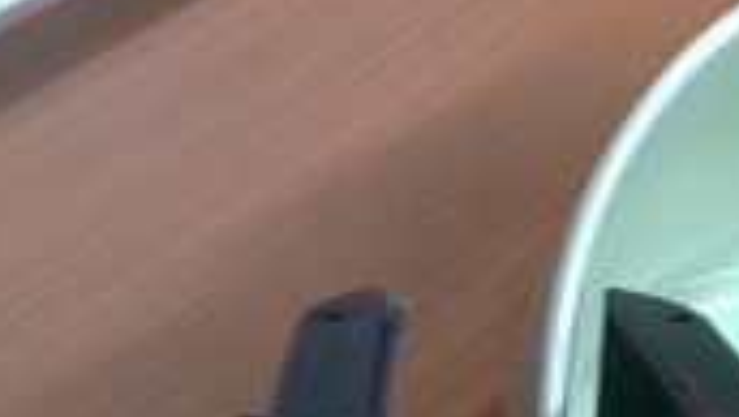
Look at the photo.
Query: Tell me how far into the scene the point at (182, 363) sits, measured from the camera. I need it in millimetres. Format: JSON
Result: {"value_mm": 140}
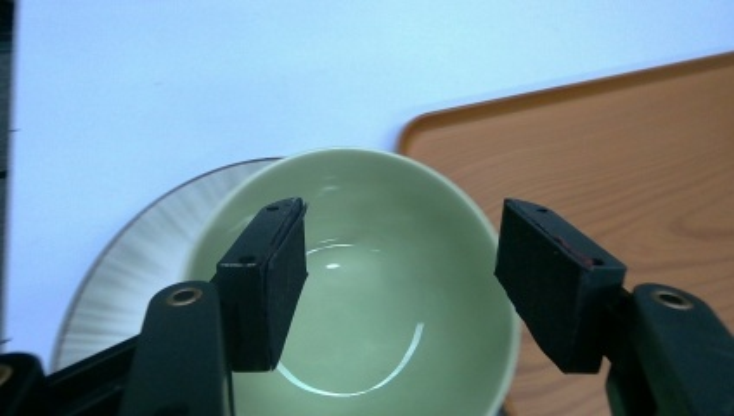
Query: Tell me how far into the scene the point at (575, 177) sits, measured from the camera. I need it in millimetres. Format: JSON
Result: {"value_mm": 256}
